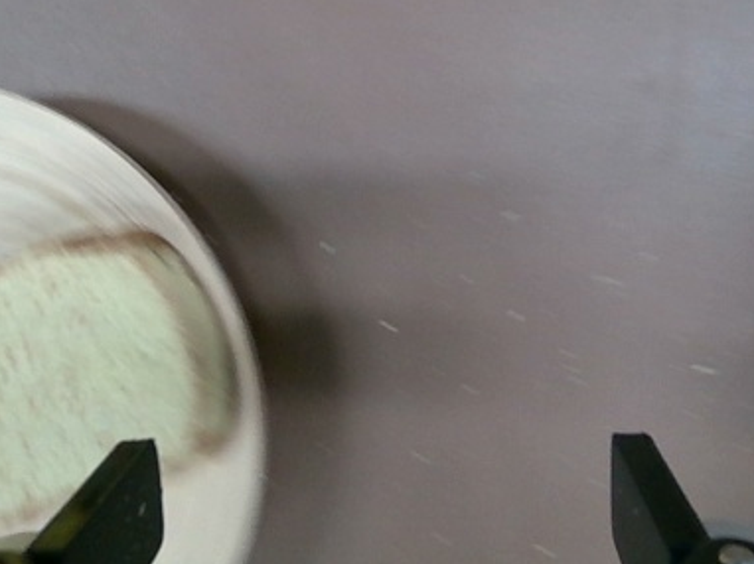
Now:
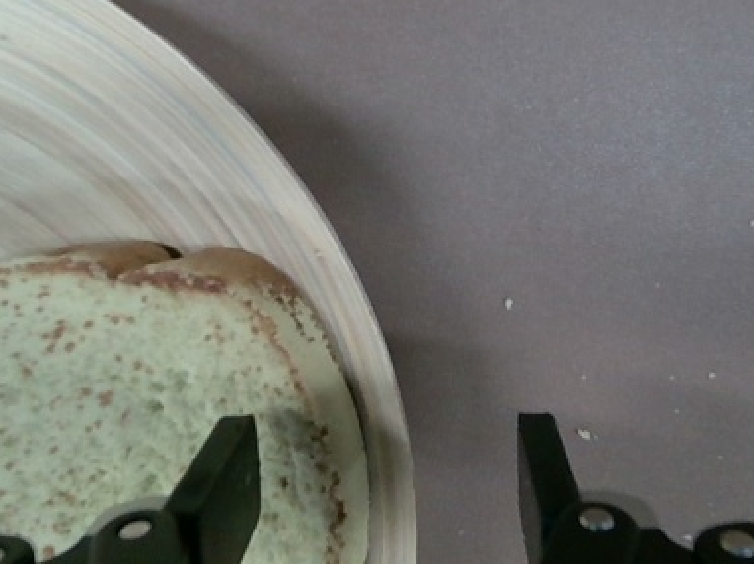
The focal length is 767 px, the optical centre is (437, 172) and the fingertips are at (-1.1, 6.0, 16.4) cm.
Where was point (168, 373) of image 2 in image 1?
[108, 301]
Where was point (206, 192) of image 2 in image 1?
[117, 203]
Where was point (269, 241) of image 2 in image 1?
[151, 222]
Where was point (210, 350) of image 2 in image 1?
[124, 284]
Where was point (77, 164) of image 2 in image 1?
[51, 198]
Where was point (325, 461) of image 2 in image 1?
[189, 336]
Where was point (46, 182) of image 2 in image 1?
[37, 209]
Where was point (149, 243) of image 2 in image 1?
[92, 233]
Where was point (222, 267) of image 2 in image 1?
[124, 239]
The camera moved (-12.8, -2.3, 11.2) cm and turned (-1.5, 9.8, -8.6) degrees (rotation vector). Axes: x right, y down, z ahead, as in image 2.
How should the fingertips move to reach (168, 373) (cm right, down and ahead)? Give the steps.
Match in image 1: (108, 301)
Lens distortion: small
Corrected for the turn = (108, 301) rotated by (1.5, -9.8, 8.6) degrees = (-76, 226)
Disparity in x = -76 − 168 = -244 px
Pixels from centre = -76 − 437 = -513 px
Depth = (focal length × move right − pixels from centre × move ahead) / disparity = (767 × (-12.8) − (-513) × 11.2) / (-244) = (-9817.6 − (-5745.6)) / (-244) = -4072 / (-244) = 16.7 cm
Right of the camera = (x − centre x) × depth / focal length = (168 − 437) × 16.7 / 767 = -5.9 cm
Down from the camera = (y − centre y) × depth / focal length = (373 − 172) × 16.7 / 767 = 4.4 cm
Offset = (right, down, depth) − fingertips = (-5.9, 4.4, 16.7) − (-1.1, 6.0, 16.4) = (-4.8, -1.6, 0.3) cm
Would the fingertips close on that exact spot? maybe
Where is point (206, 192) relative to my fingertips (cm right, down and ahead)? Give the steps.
Match in image 1: (117, 203)
Lens distortion: small
Corrected for the turn = (117, 203) rotated by (1.5, -9.8, 8.6) degrees = (-50, 122)
Disparity in x = -50 − 206 = -256 px
Pixels from centre = -50 − 437 = -487 px
Depth = (focal length × move right − pixels from centre × move ahead) / disparity = (767 × (-12.8) − (-487) × 11.2) / (-256) = (-9817.6 − (-5454.4)) / (-256) = -4363.2 / (-256) = 17.0 cm
Right of the camera = (x − centre x) × depth / focal length = (206 − 437) × 17.0 / 767 = -5.1 cm
Down from the camera = (y − centre y) × depth / focal length = (192 − 172) × 17.0 / 767 = 0.4 cm
Offset = (right, down, depth) − fingertips = (-5.1, 0.4, 17.0) − (-1.1, 6.0, 16.4) = (-4.0, -5.6, 0.6) cm
Would the fingertips close on that exact spot? no
